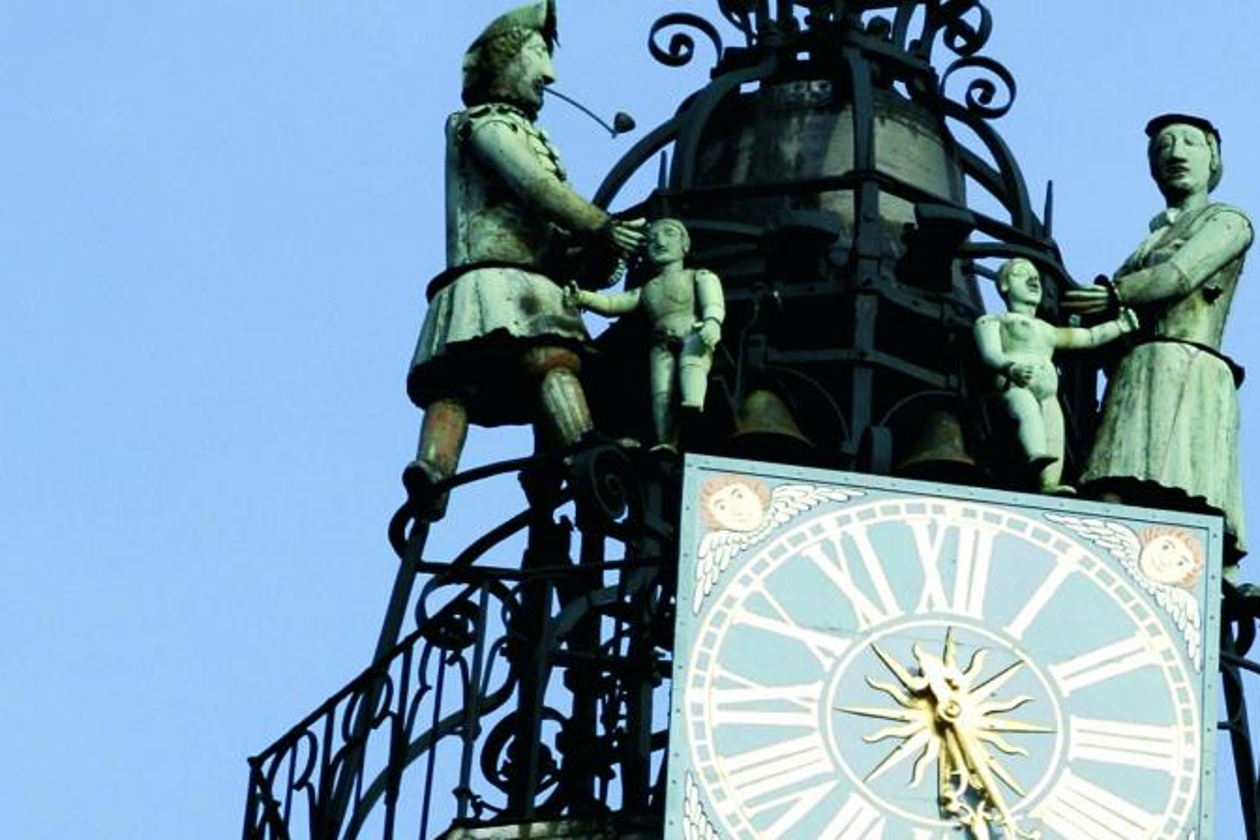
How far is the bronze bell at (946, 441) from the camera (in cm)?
4068.8
